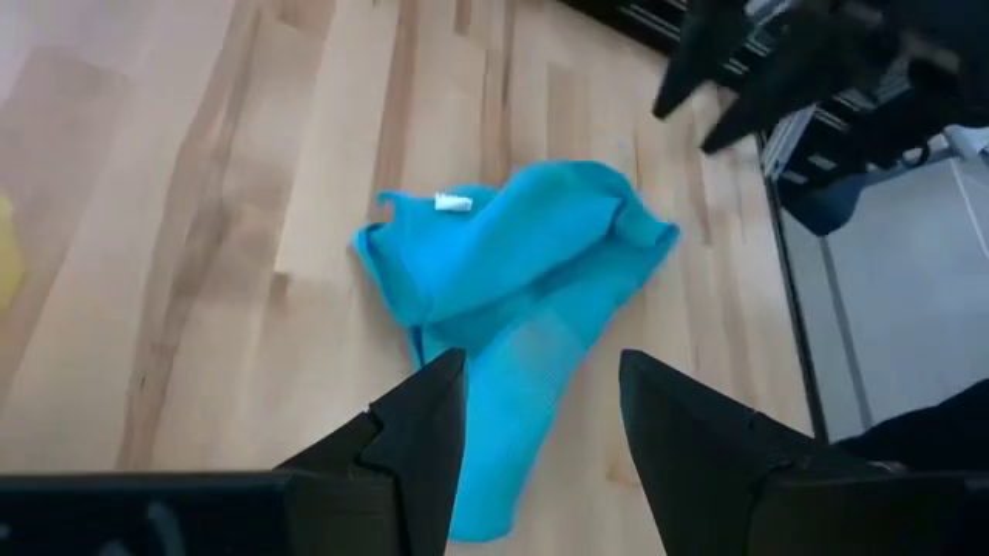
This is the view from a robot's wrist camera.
Select left or right: where is the white tag @ (453,201) relative to the gripper in the picture?
[a] left
[b] right
Answer:
a
To reach the towel @ (533,371), which vertical direction in the picture must the white tag @ (453,201) travel?
[a] up
[b] down
Answer:
b
Would going 0.1 m forward take the gripper's fingertips beyond the white tag @ (453,201)?
[a] Yes
[b] No
Answer:
b
